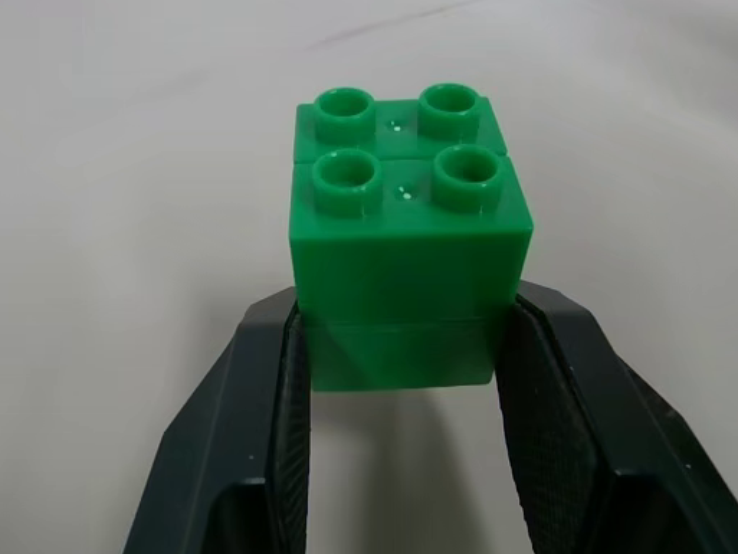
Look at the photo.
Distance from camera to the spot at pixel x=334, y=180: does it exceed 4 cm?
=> Yep.
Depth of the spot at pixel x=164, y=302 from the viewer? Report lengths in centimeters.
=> 13.4 cm.
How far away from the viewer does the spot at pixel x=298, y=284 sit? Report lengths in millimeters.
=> 83 mm.
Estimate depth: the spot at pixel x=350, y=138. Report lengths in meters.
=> 0.089 m.
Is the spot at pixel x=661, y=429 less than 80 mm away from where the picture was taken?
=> Yep.
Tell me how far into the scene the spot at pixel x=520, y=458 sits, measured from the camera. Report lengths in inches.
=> 3.5 in.
